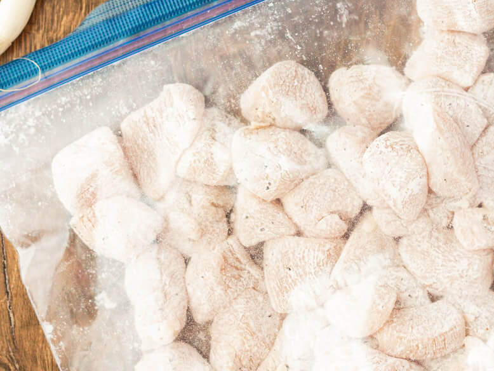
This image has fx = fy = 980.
Actual length of the diced chicken piece at (162, 136), please. 4.8 cm.
I'm curious how wide the diced chicken piece at (162, 136) is. 2.9 cm.
